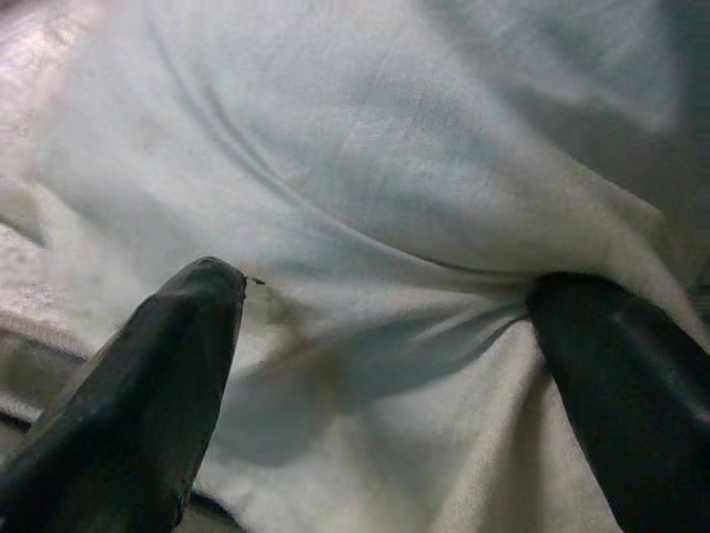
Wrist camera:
Operator: I'm wondering how far the point at 538,510 is from the point at 551,358. In millimeters, please.
Robot: 33 mm.
Operator: Of the two, the point at 538,510 and the point at 109,354, which is closest to the camera?
Robot: The point at 109,354.
Operator: what depth is the point at 217,24 at
In millimeters, please.
Robot: 99 mm.
Operator: What's the z-distance of the point at 165,178 from the camera, in millimeters?
Robot: 119 mm.
Operator: Tell me if the point at 611,371 is beyond 150 mm from the camera. Answer yes or no.
Robot: No.
Operator: What is the depth value of the point at 551,358, in millimeters?
Robot: 89 mm.
Operator: I want to know how far the point at 544,230 is from the camera. In millimeters, please.
Robot: 81 mm.
